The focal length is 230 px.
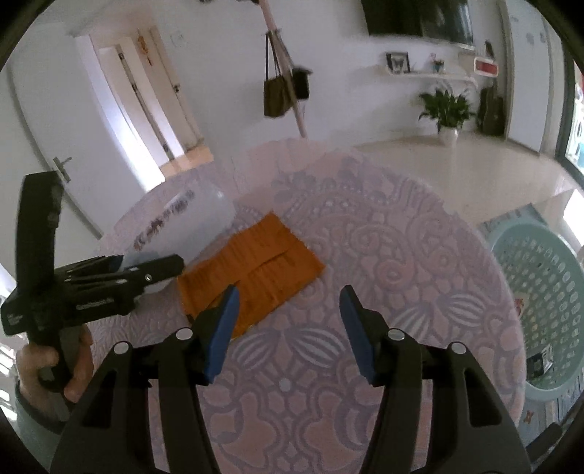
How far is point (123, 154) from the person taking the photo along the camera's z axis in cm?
143.1

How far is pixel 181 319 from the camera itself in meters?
0.160

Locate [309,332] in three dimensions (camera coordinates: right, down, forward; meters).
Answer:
(0.011, 0.059, 0.130)

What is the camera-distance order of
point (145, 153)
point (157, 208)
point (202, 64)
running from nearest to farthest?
point (157, 208), point (202, 64), point (145, 153)

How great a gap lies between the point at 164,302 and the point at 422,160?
1.685 m

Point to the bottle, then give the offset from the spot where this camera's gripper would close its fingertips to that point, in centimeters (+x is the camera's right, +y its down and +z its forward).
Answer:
(182,226), offset (-9.4, -4.5, 4.6)

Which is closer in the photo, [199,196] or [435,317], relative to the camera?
[435,317]

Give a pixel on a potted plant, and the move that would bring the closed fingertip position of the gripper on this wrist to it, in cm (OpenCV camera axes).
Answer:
(447, 109), offset (117.9, -100.8, 106.3)

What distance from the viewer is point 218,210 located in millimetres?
189

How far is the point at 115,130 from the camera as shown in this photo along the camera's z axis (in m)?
1.349

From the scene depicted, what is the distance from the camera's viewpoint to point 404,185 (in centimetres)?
18.6

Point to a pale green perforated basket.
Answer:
(540, 302)

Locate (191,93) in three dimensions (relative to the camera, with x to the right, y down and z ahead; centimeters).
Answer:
(-70.5, -101.4, 123.1)

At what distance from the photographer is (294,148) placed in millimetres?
275

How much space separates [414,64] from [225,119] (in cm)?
151.5

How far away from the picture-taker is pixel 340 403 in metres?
0.097

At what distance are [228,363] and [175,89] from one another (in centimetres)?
343.5

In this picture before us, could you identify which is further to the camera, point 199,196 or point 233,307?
point 199,196

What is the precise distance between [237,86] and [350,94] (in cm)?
80.4

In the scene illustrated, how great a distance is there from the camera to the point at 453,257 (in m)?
0.130
